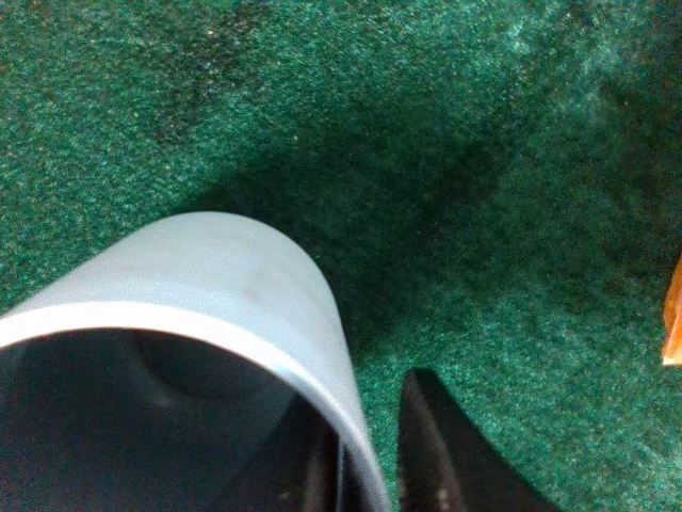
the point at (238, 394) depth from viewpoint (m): 0.17
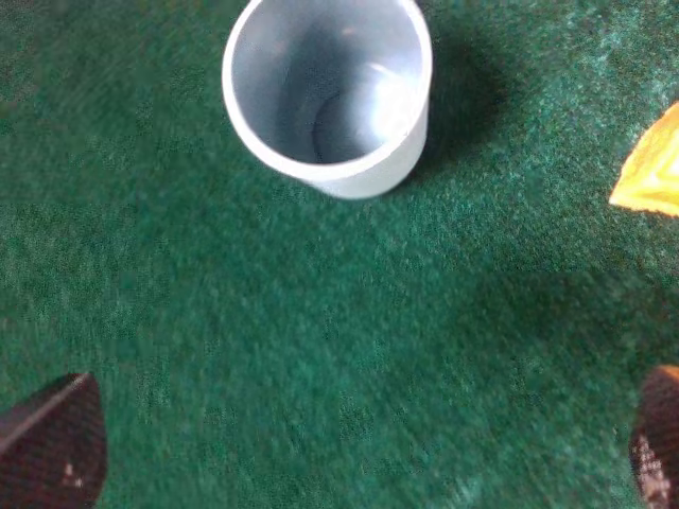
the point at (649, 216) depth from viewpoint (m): 0.31
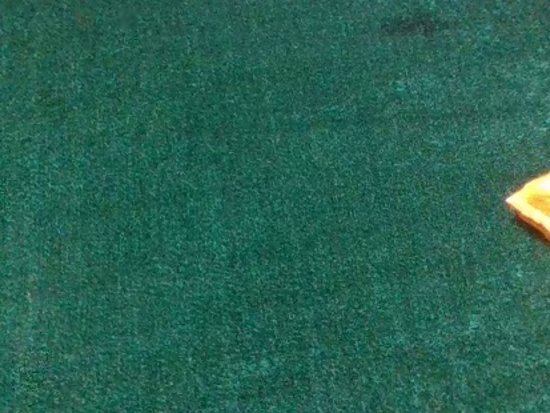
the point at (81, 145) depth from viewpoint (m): 0.44
